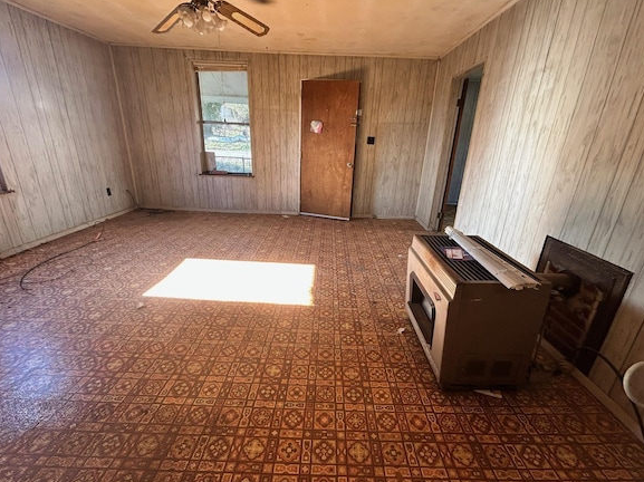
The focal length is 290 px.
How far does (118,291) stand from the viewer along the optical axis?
8.10 ft

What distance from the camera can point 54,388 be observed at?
154cm

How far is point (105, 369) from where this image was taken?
1.67 m

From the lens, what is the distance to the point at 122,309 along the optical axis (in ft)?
7.30

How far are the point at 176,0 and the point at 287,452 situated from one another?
371 centimetres

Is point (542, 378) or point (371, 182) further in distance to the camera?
point (371, 182)

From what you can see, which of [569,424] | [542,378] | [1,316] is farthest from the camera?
[1,316]

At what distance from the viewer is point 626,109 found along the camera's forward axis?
1439 millimetres

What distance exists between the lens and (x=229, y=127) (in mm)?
5622

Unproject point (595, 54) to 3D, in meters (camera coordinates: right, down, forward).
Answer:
(1.56, -1.07, 1.63)

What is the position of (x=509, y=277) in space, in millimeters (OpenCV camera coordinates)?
(846, 164, 1289)

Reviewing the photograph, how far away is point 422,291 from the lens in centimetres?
184

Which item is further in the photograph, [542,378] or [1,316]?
[1,316]

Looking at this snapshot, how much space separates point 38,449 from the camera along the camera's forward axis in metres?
1.24

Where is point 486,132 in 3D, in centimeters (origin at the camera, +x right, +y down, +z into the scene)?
(163, -108, 285)

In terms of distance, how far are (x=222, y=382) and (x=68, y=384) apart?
2.61 feet

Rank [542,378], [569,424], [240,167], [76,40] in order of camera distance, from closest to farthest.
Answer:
[569,424], [542,378], [76,40], [240,167]

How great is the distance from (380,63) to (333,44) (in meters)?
0.83

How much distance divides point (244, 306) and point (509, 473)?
6.04 ft

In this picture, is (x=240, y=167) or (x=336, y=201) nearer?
(x=336, y=201)

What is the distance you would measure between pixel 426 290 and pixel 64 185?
4.38m

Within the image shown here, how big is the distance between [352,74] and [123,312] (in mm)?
4205

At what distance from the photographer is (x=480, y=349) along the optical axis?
57.2 inches
